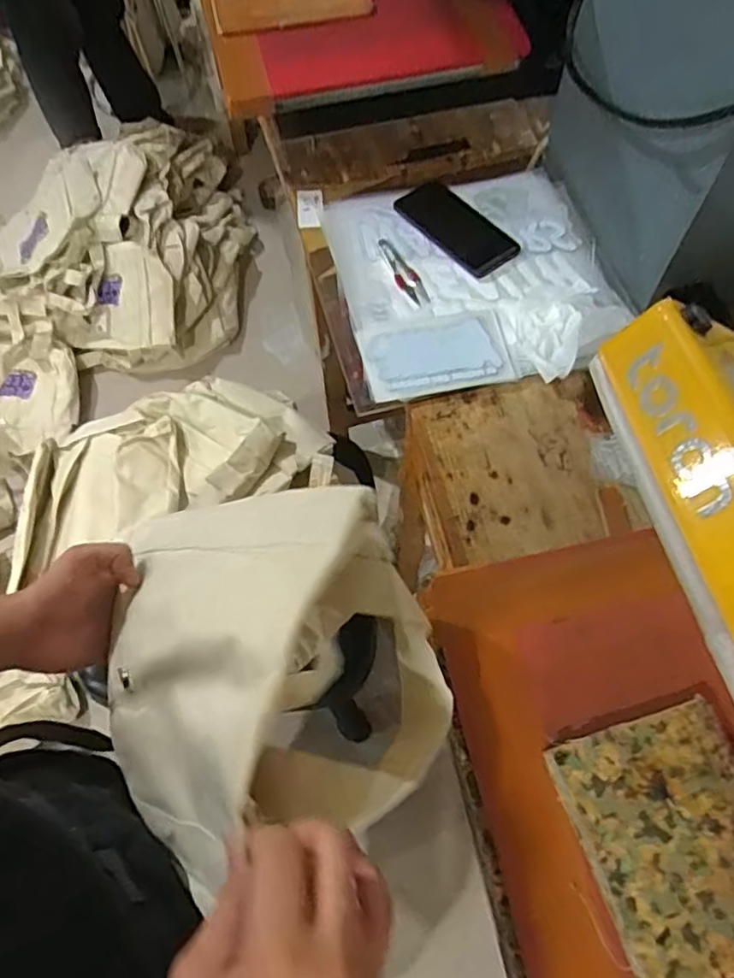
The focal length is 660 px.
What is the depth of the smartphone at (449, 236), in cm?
81.7
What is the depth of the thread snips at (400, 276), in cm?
78.3
